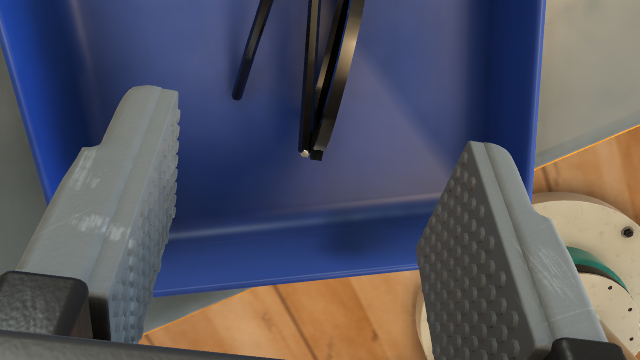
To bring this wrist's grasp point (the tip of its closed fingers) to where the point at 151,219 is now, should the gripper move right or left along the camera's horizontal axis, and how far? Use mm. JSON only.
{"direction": "left", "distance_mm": 28}

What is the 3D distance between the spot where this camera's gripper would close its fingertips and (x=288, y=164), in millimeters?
99

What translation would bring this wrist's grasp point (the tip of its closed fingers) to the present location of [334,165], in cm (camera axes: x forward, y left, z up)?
(10.0, -0.8, 0.6)

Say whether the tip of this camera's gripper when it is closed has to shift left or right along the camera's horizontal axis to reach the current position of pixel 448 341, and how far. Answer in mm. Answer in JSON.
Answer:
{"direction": "right", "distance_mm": 29}

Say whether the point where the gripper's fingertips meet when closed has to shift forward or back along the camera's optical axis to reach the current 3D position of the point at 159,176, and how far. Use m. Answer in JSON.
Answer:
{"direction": "back", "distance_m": 0.026}

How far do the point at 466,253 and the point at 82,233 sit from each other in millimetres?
74

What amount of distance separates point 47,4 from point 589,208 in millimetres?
1128

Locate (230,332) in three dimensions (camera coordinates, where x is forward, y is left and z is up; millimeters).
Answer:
(1217, 197, -336)

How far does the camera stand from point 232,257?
21.9 centimetres

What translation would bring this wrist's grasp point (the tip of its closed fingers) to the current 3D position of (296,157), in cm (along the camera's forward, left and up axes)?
(9.8, 0.8, 0.9)

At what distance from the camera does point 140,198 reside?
90 mm

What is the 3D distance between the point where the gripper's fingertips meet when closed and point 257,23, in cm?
7.3

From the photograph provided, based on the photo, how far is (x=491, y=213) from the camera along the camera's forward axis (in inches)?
4.19

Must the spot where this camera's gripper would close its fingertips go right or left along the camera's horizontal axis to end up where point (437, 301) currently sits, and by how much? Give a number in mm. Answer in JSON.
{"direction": "right", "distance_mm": 29}

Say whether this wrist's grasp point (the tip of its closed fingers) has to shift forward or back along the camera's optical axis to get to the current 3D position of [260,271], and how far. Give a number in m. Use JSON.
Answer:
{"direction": "forward", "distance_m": 0.078}

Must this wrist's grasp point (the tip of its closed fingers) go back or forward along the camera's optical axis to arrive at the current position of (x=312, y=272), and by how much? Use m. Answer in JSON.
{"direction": "forward", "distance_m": 0.075}

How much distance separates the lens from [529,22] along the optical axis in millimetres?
181

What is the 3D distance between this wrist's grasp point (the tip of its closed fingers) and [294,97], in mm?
94

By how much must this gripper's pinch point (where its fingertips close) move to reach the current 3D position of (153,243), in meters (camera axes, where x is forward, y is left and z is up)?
(-0.022, 0.031, -0.013)

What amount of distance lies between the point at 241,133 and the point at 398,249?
0.256ft
